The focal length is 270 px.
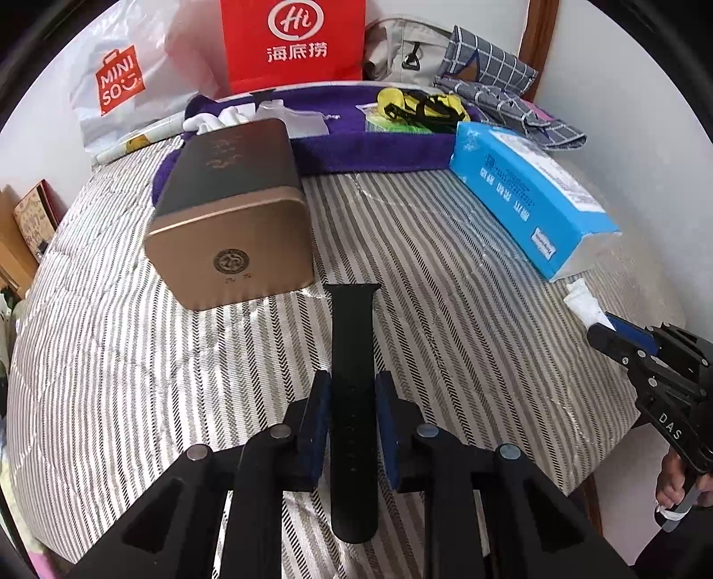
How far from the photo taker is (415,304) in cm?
15.6

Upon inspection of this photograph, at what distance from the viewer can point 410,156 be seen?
21.9cm

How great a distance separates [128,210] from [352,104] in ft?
1.07

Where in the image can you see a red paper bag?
(294,40)

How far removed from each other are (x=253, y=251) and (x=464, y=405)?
0.13 metres

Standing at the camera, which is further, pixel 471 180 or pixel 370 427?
pixel 471 180

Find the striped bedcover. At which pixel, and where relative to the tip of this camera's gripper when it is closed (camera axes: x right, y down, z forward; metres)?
(445, 334), offset (0.053, -0.021, 0.017)

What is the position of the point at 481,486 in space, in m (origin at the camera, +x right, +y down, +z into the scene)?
(0.040, 0.055, 0.065)

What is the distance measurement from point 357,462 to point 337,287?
0.09m

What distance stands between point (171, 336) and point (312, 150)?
0.17 metres

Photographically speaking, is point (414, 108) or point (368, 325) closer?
point (368, 325)

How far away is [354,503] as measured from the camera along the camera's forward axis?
0.10 m

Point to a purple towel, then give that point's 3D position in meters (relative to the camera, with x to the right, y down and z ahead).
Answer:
(378, 151), at (0.023, -0.137, 0.209)

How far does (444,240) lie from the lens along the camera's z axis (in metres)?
0.18

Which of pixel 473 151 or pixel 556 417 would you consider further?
pixel 473 151

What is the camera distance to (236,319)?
5.66 inches

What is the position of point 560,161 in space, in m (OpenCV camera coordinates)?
(0.389, -0.278, 0.343)

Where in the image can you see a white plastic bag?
(120, 84)

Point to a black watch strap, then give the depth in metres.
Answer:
(352,329), 0.141 metres

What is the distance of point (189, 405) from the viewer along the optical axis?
0.386ft

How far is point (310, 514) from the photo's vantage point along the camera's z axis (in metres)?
0.10

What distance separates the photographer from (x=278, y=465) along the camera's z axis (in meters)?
0.07
